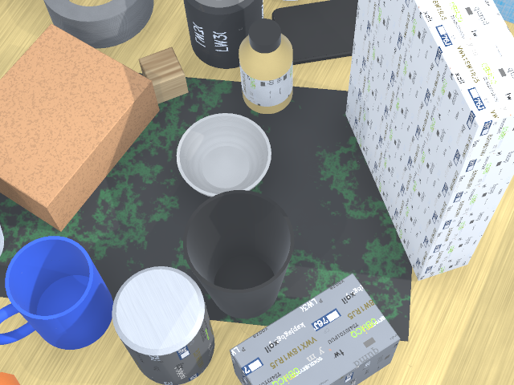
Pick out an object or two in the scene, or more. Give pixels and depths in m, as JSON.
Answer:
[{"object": "bowl", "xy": [223, 154], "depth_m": 0.876}, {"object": "box", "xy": [320, 342], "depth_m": 0.713}]

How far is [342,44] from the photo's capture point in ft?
3.03

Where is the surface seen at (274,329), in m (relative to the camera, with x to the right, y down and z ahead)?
(0.014, 0.112, 0.719)

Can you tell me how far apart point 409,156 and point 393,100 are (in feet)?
0.16

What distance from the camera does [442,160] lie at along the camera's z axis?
64.1 cm

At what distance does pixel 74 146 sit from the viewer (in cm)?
82.4

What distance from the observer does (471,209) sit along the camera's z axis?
2.261 ft

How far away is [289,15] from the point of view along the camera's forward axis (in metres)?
0.94

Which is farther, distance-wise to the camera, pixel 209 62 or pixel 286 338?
pixel 209 62

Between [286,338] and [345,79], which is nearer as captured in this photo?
[286,338]

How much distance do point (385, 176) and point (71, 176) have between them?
0.948 ft

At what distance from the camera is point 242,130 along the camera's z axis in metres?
0.87

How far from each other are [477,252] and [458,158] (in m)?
0.24

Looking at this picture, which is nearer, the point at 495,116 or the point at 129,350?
the point at 495,116

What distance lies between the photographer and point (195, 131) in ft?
2.83

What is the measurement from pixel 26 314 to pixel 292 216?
26.9 cm

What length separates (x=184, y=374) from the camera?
75.5cm

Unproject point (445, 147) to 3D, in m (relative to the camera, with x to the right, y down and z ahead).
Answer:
(0.134, -0.032, 0.628)
